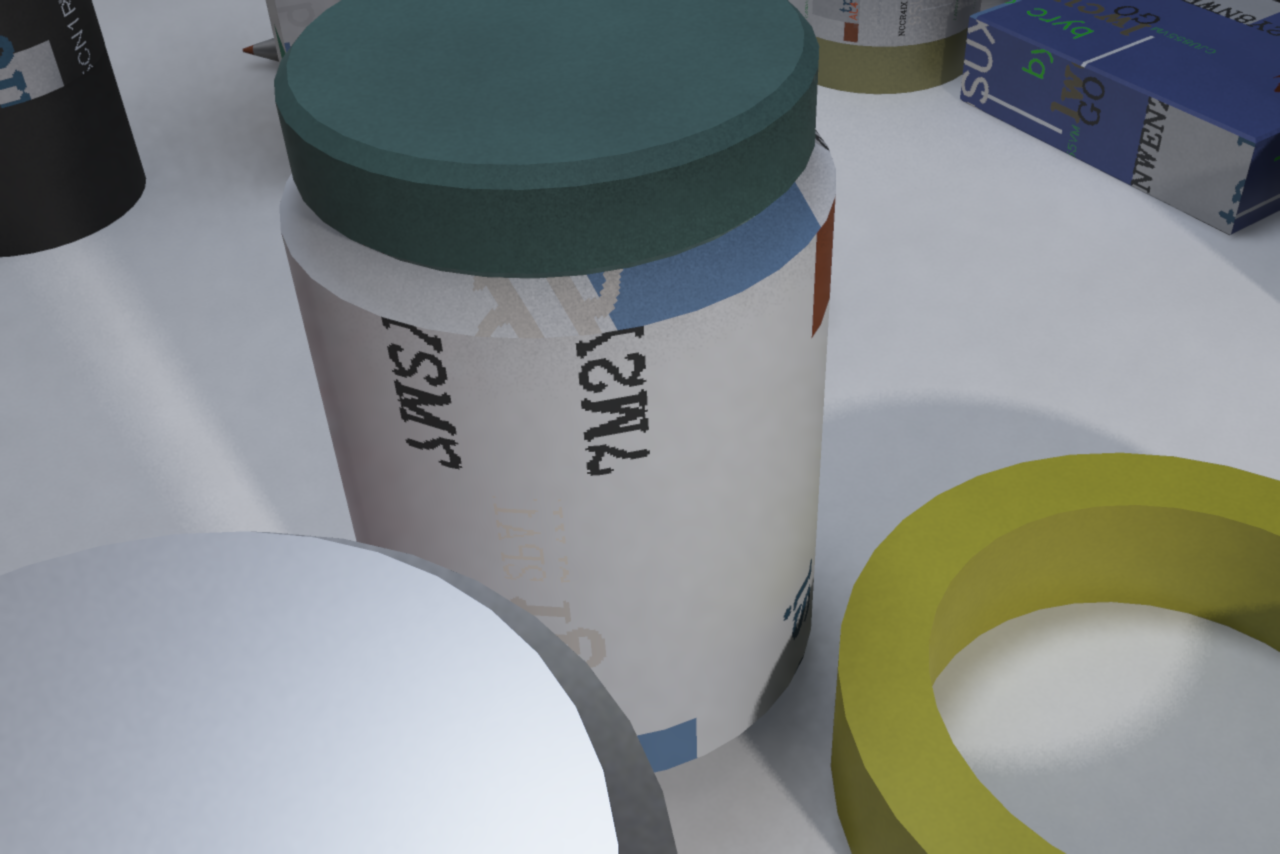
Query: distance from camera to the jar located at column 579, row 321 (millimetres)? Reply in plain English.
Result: The depth is 160 mm.
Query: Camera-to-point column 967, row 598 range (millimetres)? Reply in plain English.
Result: It's 230 mm away.
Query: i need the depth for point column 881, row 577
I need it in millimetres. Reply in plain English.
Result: Estimated at 221 mm.
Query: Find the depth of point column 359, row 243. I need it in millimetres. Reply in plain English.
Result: Maybe 165 mm.
